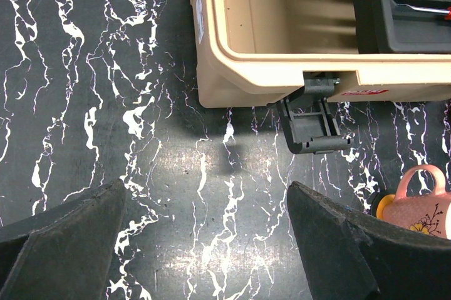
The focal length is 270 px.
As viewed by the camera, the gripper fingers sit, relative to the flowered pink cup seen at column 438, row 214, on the left.
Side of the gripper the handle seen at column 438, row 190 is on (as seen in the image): right
